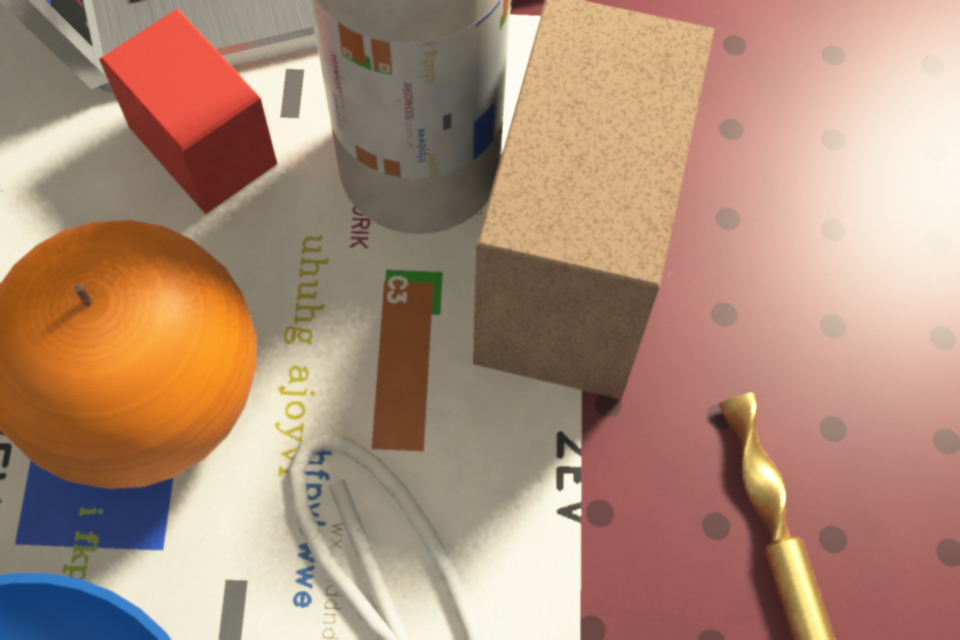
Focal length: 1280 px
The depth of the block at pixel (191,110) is 42.7 cm.
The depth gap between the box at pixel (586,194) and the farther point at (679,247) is 9.7 cm.
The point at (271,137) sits 47.6 cm from the camera.
